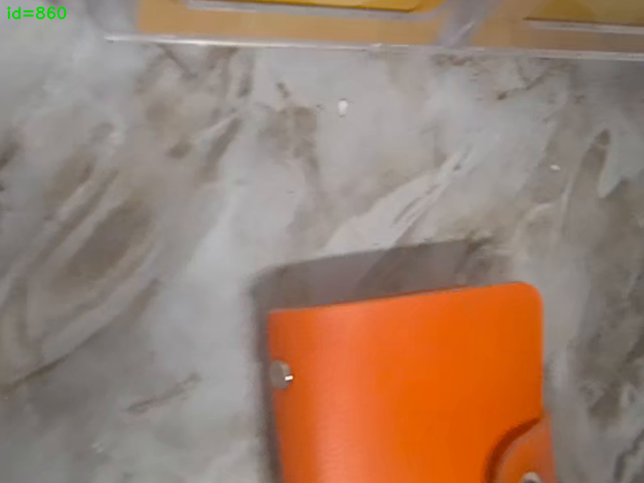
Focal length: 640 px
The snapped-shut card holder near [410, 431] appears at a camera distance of 16.0 cm.
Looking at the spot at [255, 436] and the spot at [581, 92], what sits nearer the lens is the spot at [255, 436].
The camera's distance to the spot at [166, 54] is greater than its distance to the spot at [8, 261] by 2.1 cm.
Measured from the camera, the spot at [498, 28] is 19.2 cm away.
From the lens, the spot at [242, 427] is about 15.8 cm away.
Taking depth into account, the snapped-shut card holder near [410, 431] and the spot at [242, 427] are 4.1 cm apart.
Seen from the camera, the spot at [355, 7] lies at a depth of 16.9 cm.
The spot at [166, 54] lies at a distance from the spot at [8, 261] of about 6.0 cm.
